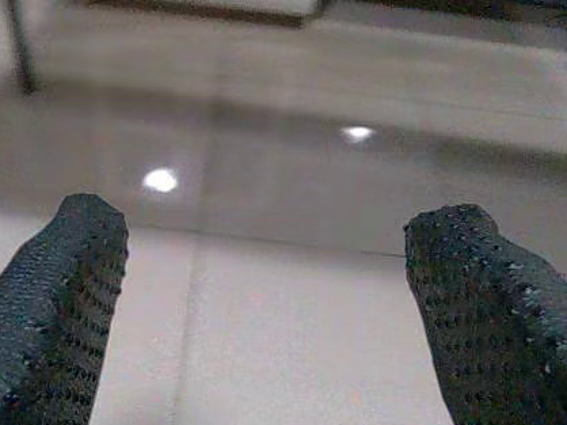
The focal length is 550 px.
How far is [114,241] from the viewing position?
93 millimetres

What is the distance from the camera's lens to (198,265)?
101.7 cm

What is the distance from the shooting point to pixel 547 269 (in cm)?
7.9

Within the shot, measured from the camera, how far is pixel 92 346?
0.080 metres

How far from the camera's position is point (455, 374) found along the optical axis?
0.290ft

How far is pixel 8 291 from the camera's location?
0.213ft

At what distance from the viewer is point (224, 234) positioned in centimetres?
107.1

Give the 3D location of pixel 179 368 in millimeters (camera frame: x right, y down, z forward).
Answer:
(-168, 251, 890)

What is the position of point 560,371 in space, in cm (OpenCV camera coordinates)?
(3.0, 1.7, 6.4)

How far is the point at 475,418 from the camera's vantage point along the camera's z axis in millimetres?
82

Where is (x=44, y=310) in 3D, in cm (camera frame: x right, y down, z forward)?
(-2.8, 1.2, 6.4)

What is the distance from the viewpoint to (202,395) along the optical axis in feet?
2.857

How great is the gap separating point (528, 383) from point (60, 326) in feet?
0.185
